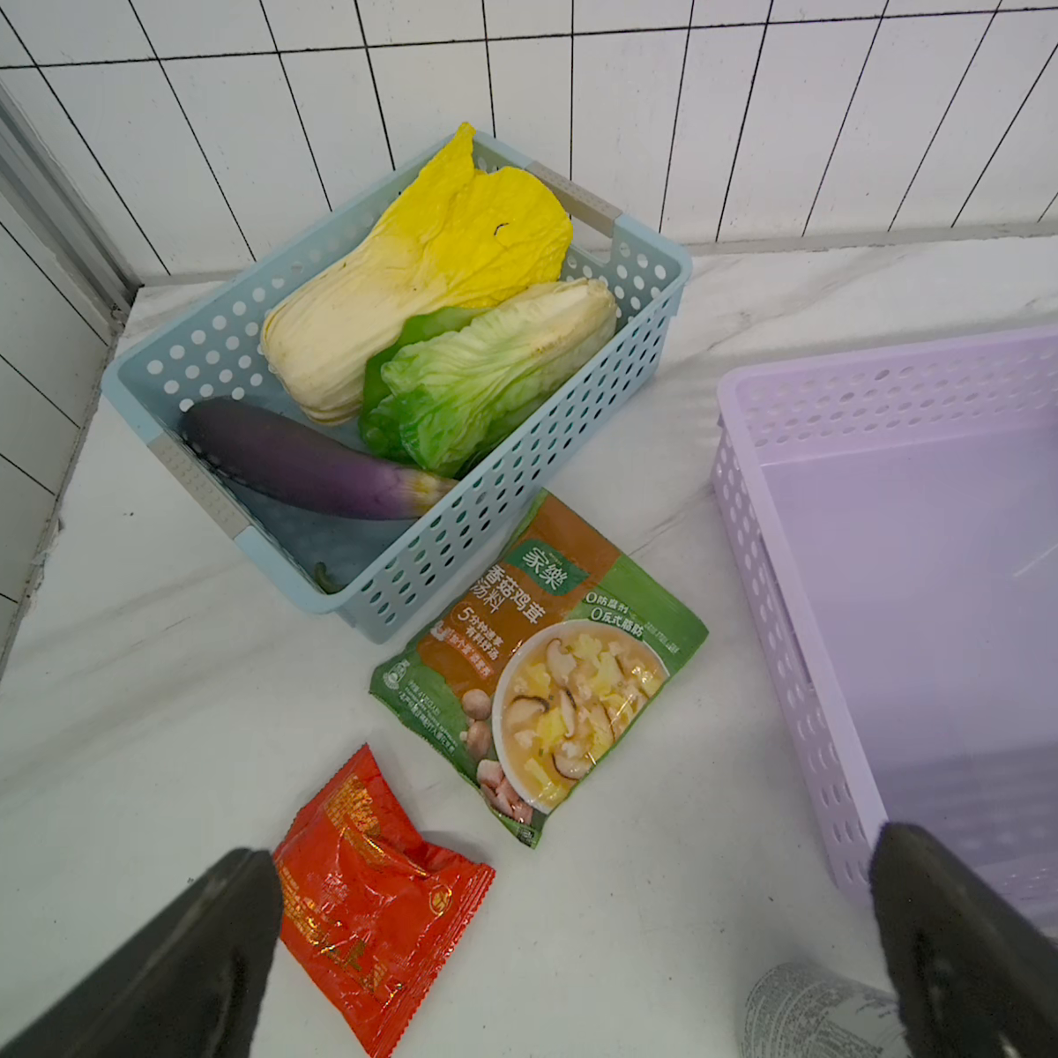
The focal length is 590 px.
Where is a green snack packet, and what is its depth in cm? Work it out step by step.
Position in the image: (532, 674)
Opposite edges: (450, 762), (637, 565)
Size in the image = sqrt((637 - 450)^2 + (762 - 565)^2) = 272 px
Real size: about 14.4 cm
Distance from the camera = focal length * real size / size in the image = 590 * 14.4 / 272 = 31.2 cm
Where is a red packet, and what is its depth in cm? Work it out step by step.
Position in the image: (384, 894)
Opposite edges: (292, 826), (439, 970)
Size in the image = sqrt((439 - 292)^2 + (970 - 826)^2) = 206 px
Real size: about 9.1 cm
Distance from the camera = focal length * real size / size in the image = 590 * 9.1 / 206 = 26.1 cm
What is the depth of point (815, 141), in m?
0.446
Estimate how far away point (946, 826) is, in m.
0.297
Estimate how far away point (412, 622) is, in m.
0.348
